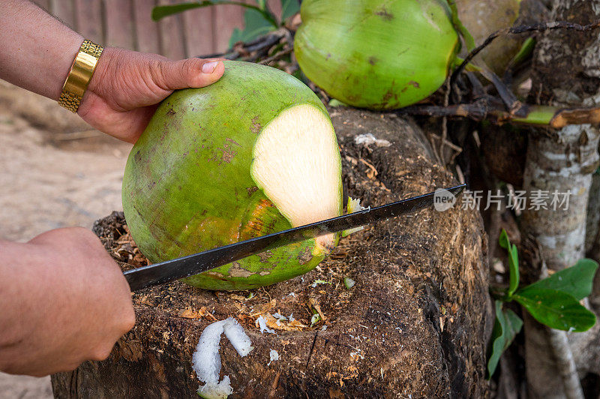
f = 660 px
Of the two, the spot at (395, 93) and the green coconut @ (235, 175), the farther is the spot at (395, 93).
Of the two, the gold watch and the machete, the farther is the gold watch.
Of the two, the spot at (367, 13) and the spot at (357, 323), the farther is the spot at (367, 13).
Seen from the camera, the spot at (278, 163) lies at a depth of 59.0 cm.
